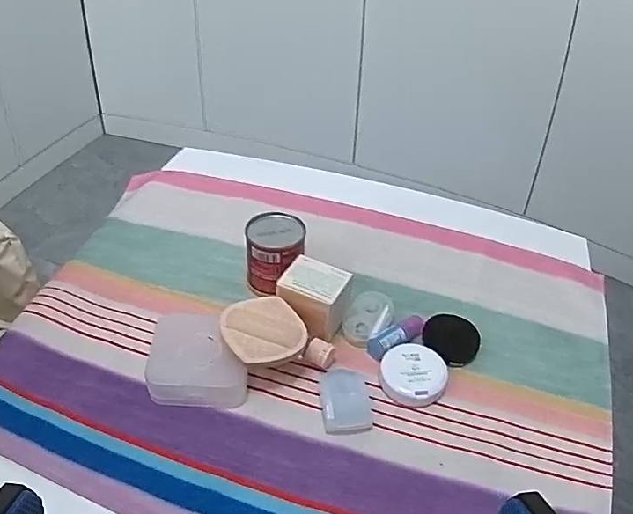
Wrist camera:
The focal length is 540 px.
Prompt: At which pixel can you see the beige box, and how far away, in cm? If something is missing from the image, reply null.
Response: (315, 295), 44.4 cm

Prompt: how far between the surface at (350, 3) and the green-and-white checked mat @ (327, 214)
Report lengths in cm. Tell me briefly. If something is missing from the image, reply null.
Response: null

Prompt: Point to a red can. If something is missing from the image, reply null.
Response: (276, 253)

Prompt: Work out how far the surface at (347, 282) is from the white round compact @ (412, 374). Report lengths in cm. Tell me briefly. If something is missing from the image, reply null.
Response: I get 9.4 cm.

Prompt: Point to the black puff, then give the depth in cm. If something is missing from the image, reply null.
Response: (452, 339), 46.8 cm

